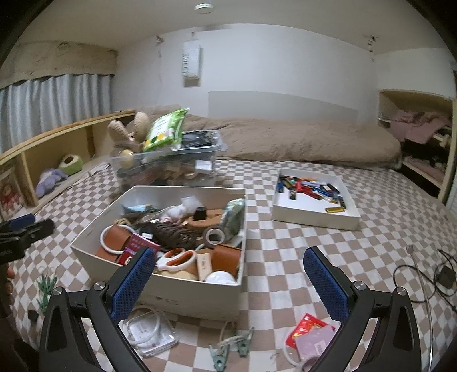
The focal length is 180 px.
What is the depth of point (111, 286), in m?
0.062
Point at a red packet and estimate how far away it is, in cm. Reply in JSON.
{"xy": [308, 322], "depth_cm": 20.8}
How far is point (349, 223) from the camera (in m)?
0.408
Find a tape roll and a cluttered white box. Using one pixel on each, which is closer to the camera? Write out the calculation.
Tape roll: pixel (213, 235), depth ≈ 30.6 cm
Cluttered white box: pixel (202, 300), depth ≈ 19.8 cm
Comparison: 19.8 < 30.6
Closer to the camera: cluttered white box
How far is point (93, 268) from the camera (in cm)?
21.5
